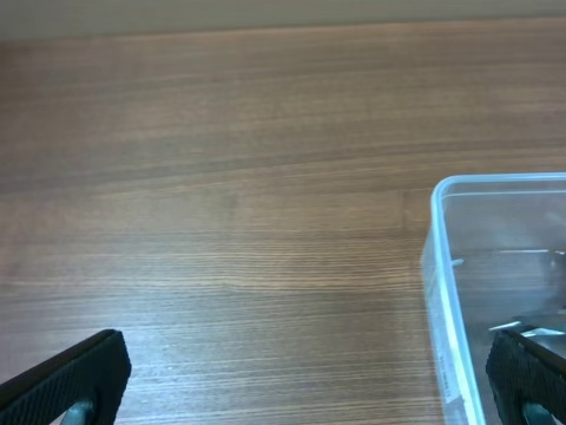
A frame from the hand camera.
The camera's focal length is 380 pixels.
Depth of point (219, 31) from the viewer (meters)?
0.536m.
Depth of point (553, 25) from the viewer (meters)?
0.474m.
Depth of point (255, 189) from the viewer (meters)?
0.387m.
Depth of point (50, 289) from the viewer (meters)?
0.354m.
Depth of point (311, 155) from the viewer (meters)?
0.402m.
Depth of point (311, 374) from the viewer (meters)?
0.289m.
